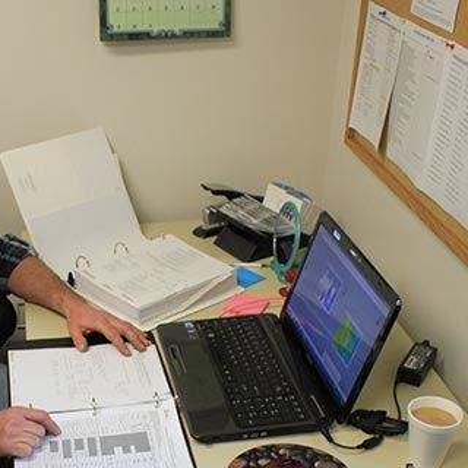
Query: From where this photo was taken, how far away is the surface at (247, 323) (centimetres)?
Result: 215.7 centimetres
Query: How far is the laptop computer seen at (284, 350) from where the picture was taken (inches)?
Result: 81.9 inches
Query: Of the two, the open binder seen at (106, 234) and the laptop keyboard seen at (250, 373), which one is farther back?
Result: The open binder
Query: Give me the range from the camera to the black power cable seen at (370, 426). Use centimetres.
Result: 190.6 centimetres
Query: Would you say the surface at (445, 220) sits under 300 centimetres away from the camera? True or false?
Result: True
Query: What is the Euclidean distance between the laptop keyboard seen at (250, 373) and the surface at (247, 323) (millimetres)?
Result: 155 millimetres
